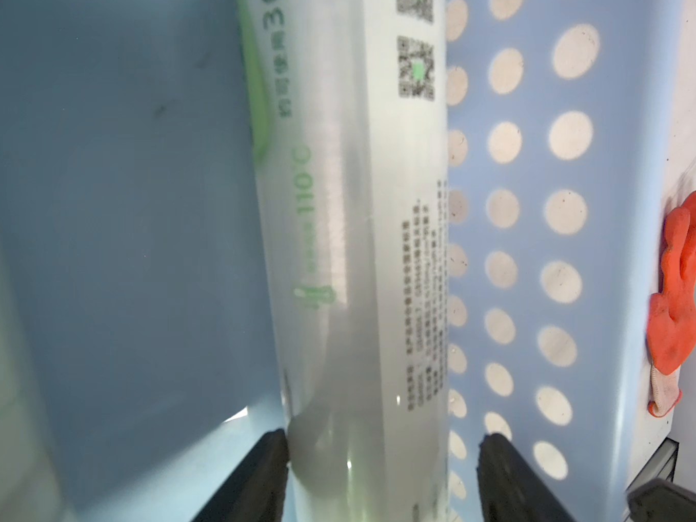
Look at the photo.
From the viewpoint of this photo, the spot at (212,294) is 0.103 m away.
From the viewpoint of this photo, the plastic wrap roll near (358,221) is 0.070 m away.
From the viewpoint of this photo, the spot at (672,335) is 0.301 m away.
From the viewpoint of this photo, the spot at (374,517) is 0.079 m away.
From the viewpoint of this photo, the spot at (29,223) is 0.083 m away.
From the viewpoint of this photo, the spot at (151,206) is 0.093 m away.
